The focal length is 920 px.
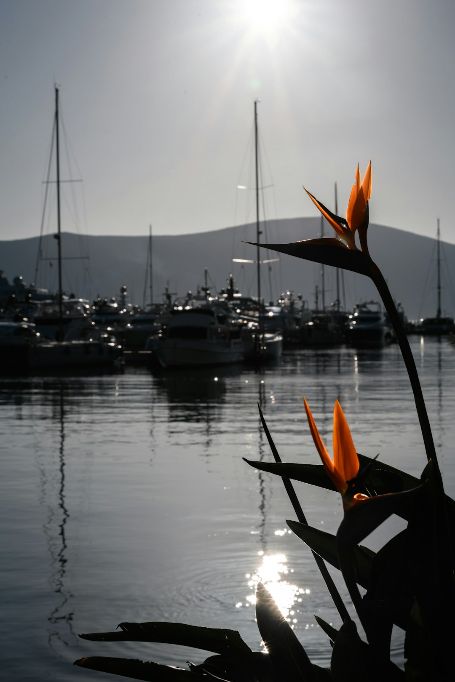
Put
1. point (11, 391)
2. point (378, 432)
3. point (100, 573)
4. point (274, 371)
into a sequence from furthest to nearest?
point (274, 371)
point (11, 391)
point (378, 432)
point (100, 573)

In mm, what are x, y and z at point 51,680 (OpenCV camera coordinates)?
(-920, 1772, 4793)

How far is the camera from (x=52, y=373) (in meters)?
39.4

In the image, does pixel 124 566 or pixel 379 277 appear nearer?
pixel 379 277

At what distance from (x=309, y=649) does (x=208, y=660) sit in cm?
319

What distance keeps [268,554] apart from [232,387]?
23.1 meters

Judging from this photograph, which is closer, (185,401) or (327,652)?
(327,652)

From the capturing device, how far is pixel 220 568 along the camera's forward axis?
709cm

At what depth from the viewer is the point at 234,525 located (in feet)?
28.1

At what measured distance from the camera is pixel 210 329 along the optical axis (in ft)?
143

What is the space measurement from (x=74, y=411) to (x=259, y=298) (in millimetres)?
22622

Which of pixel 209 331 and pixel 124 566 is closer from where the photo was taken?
pixel 124 566

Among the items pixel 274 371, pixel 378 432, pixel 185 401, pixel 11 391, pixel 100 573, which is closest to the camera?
pixel 100 573

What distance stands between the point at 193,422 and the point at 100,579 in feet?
41.0

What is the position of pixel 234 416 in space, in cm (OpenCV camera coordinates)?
(14, 167, 2033)

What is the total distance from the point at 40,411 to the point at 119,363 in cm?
2453

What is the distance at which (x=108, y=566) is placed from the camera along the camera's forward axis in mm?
7023

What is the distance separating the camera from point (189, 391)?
95.0 feet

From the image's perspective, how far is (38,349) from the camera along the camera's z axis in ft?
138

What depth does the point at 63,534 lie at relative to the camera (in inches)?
319

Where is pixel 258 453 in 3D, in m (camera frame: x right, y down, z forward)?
(0.45, 1.67, 13.62)

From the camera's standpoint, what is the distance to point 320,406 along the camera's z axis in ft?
73.7

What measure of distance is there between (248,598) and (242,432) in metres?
10.6
